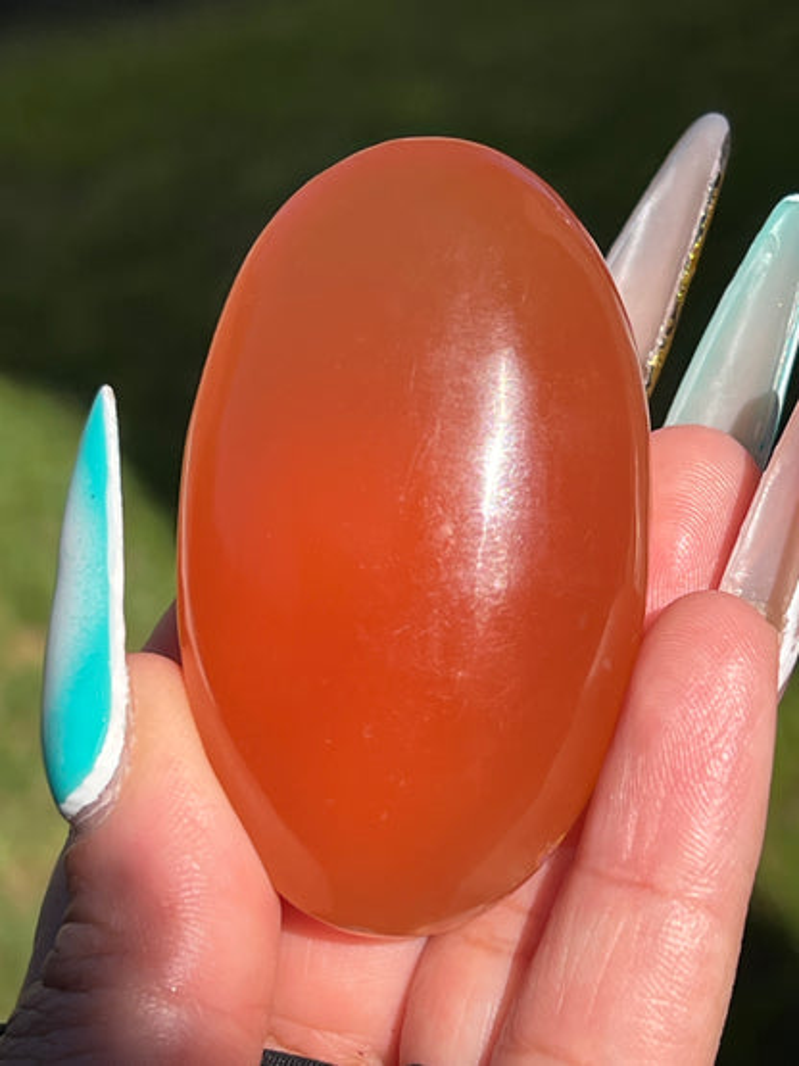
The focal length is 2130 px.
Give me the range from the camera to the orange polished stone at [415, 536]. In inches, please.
around 7.3 in
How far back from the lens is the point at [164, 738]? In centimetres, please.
around 19.2 cm
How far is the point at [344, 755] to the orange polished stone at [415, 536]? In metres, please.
around 0.020 m
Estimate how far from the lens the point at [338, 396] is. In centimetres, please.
around 18.6 cm
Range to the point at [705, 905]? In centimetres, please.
around 19.3 cm
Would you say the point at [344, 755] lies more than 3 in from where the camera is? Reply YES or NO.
YES
